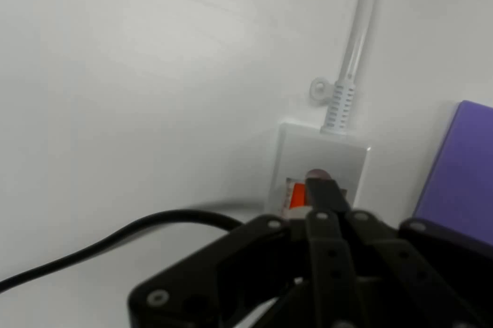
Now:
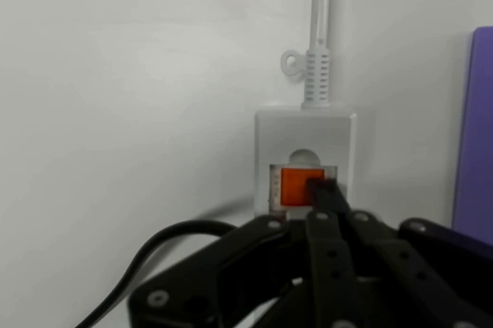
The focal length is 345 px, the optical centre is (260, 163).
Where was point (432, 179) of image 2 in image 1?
[393, 215]
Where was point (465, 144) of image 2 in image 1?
[429, 193]
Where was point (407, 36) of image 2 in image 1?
[410, 87]
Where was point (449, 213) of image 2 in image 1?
hidden
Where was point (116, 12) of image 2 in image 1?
out of view
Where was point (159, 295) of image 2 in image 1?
on the gripper
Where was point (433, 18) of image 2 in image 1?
[435, 79]
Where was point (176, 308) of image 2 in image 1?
on the gripper
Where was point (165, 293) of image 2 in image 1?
on the gripper
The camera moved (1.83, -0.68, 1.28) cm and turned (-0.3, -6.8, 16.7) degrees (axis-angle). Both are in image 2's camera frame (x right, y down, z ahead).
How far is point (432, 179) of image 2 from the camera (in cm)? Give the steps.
Match in image 1: (393, 215)
Lens distortion: small
Without the rotation = (393, 215) rotated by (0.3, 6.8, -16.7) degrees = (452, 167)
Parallax in x = 452 - 432 = 20 px
Pixels from centre = 452 - 260 = 192 px
Depth = (focal length * move right - pixels from centre * move ahead) / parallax = (345 * 1.83 - 192 * 1.28) / 20 = (631.35 - 245.76) / 20 = 385.59 / 20 = 19.3 cm
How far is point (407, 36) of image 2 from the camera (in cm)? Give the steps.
Match in image 1: (410, 87)
Lens distortion: small
Without the rotation = (410, 87) rotated by (0.3, 6.8, -16.7) degrees = (430, 32)
Parallax in x = 430 - 407 = 23 px
Pixels from centre = 430 - 260 = 170 px
Depth = (focal length * move right - pixels from centre * move ahead) / parallax = (345 * 1.83 - 170 * 1.28) / 23 = (631.35 - 217.6) / 23 = 413.75 / 23 = 18.0 cm
